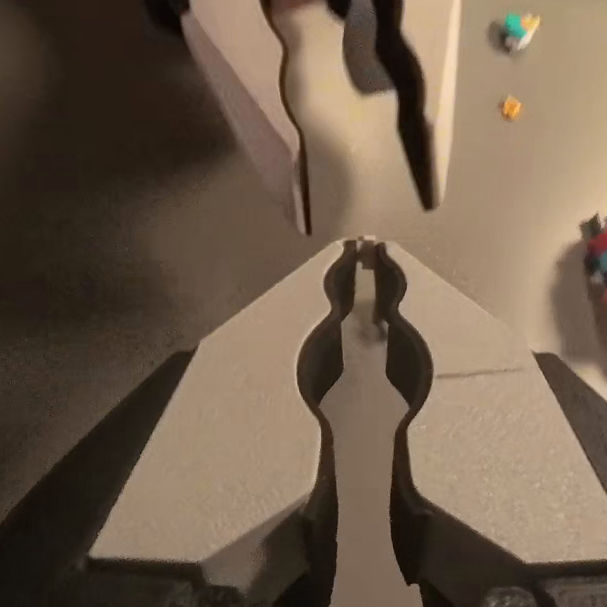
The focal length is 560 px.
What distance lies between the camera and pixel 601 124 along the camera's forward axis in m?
0.266

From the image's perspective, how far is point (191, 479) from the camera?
7.7cm

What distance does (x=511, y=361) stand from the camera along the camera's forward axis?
0.298 feet

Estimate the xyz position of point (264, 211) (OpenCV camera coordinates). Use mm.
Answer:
(-12, -35, 214)

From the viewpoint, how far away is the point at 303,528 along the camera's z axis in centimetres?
7.1

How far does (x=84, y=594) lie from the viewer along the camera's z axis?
0.213 feet

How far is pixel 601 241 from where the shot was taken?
22.2 cm

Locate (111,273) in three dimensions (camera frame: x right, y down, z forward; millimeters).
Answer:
(-61, -10, 195)

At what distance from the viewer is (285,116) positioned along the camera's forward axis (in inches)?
5.96

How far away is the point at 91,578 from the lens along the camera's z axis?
0.067 m

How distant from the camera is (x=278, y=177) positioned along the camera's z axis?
0.158 metres
